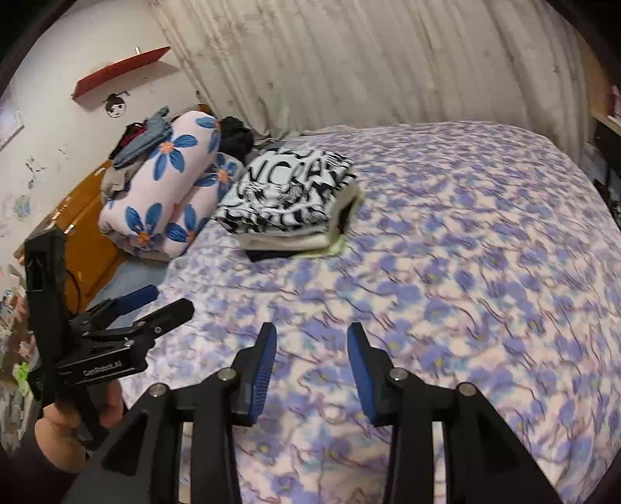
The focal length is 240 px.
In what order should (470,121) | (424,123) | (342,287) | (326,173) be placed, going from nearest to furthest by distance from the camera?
(342,287)
(326,173)
(470,121)
(424,123)

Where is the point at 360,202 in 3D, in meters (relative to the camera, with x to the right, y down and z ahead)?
(0.133, -0.172, 0.621)

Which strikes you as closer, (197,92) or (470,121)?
(470,121)

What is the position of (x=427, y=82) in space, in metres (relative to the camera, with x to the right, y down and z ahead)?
(0.587, -0.931, 0.829)

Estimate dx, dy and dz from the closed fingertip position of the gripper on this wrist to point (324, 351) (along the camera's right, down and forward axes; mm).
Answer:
(20, 104, 246)

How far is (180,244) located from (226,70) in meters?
1.138

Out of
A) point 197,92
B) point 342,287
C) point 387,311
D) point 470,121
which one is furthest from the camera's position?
point 197,92

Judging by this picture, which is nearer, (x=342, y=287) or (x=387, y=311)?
(x=387, y=311)

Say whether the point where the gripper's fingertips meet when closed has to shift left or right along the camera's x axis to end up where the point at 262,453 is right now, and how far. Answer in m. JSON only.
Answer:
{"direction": "left", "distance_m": 0.071}

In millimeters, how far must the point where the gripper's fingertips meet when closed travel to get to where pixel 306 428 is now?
250

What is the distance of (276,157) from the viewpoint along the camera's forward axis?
60.4 cm

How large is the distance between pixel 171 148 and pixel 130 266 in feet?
2.037

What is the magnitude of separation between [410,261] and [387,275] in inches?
2.27

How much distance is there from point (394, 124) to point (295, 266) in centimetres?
108.8

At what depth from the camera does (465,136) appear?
714mm

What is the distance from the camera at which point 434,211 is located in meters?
0.504

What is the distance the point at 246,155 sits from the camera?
3.967 feet

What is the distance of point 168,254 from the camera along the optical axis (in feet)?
2.554

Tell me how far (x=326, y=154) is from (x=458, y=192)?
36.6 cm

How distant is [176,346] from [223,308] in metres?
0.153

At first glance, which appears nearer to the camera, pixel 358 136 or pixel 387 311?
pixel 387 311

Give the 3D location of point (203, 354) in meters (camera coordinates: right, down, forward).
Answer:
(-0.225, 0.186, 0.438)

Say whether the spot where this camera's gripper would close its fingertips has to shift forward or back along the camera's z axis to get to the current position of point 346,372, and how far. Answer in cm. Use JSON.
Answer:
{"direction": "forward", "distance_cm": 20.7}

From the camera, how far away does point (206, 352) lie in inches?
17.36

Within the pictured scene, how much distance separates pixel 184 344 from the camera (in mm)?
472

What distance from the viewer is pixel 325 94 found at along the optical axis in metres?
1.106

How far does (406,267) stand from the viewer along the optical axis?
43.5cm
